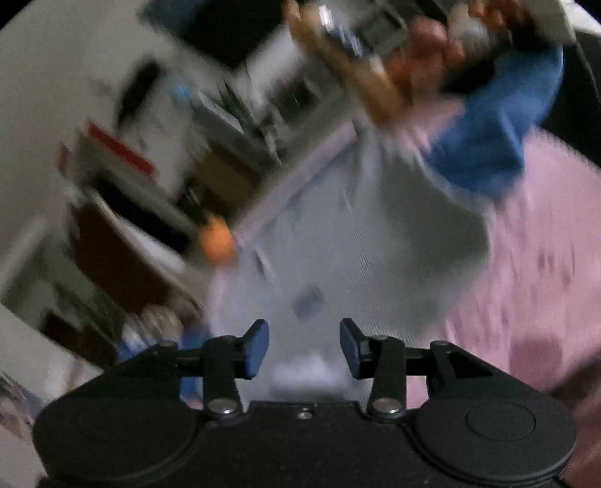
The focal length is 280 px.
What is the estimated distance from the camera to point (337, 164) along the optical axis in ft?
1.698

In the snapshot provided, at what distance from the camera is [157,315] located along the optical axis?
2.096ft

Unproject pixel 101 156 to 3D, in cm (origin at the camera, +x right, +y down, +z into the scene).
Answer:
(-260.1, -130.4, 267.6)

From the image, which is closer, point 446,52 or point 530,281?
point 530,281

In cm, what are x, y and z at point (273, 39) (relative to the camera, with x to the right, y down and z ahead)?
(-27.1, -178.8, 174.3)

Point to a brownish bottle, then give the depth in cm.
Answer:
(360, 71), 38.4 cm

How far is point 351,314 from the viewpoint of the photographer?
0.297 m

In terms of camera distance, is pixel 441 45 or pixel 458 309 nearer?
pixel 458 309

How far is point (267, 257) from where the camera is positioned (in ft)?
1.758

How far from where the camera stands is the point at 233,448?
43mm

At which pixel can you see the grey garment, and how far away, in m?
[357, 255], 0.341 m

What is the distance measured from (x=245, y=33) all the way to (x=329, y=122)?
1.073 m

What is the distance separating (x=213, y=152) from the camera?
220.2 cm

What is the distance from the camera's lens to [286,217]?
563mm

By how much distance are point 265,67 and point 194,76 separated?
25.43 inches

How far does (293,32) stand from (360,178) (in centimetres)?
28.2

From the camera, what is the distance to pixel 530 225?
182mm

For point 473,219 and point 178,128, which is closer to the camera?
point 473,219

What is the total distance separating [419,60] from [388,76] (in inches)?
2.63
